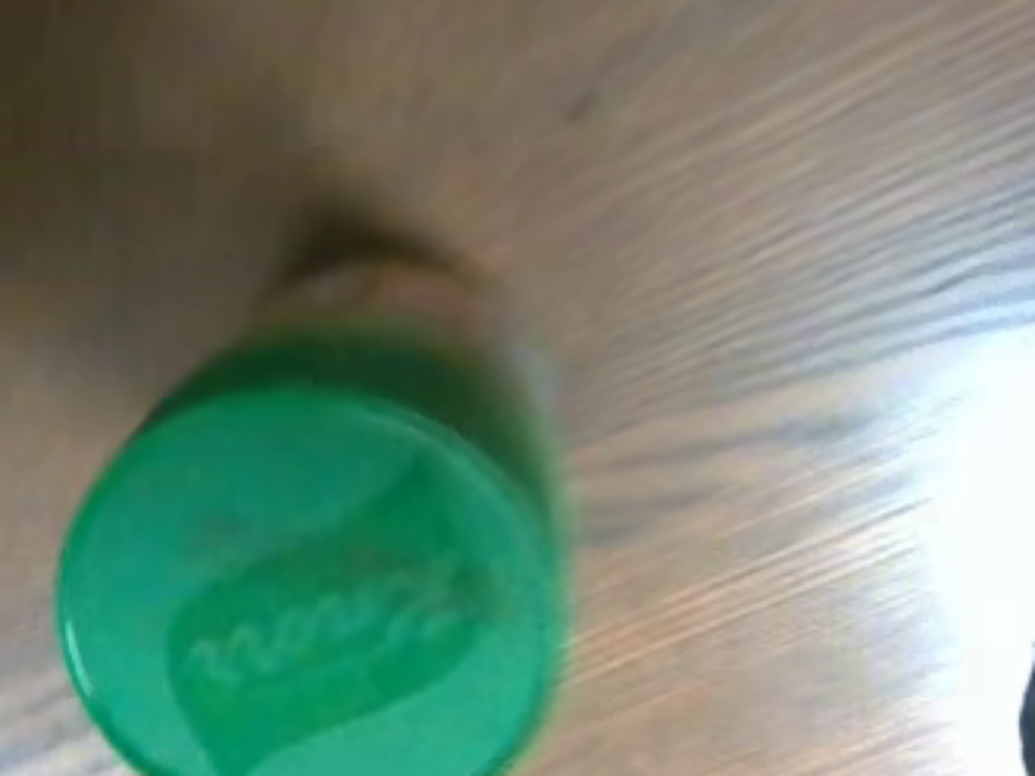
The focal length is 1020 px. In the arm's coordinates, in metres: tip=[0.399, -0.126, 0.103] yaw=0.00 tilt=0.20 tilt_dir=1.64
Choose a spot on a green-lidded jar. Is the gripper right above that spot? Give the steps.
Green-lidded jar: pixel (314, 589)
Where the gripper would land: (507, 540)
Error right in the image ≈ -0.024 m
Error up in the image ≈ -0.007 m
Image right, in the arm's axes = (cos(yaw), sin(yaw)) = (cos(0.00), sin(0.00)) = (1.000, 0.000)
Image up, in the arm's axes = (-sin(yaw), cos(yaw)) = (0.000, 1.000)
Move = error right × image right + error up × image up = -0.024 × (1.000, 0.000) + (-0.007) × (0.000, 1.000) = (-0.024, -0.007) m
Goal = tip + move = (0.399, -0.126) + (-0.024, -0.007) = (0.375, -0.133) m
Length of the move = √((-0.024)² + (-0.007)²) = 0.025 m
Lined up (within 0.02 m)? 0.025 ≥ 0.02, so no
